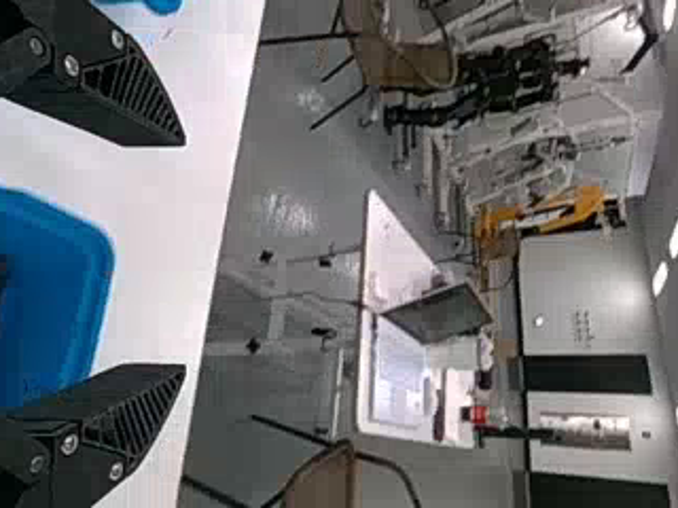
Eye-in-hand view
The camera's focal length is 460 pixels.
[request] Pixel (607,62) or pixel (244,77), farther from camera?
[reply] pixel (607,62)
[request] At what distance from the camera does the blue bin located at (66,265) appear, in meters? Number only.
[reply] 0.33
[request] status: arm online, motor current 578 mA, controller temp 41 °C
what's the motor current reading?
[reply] 578 mA
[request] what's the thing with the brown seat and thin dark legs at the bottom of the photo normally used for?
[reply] it's a chair, so it's normally used for sitting on.
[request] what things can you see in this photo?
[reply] there's a black gripper, a blue bin on a white surface, some chairs, a white table with a monitor on it, and some yellow and black machinery in the back.
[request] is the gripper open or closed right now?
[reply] it's open
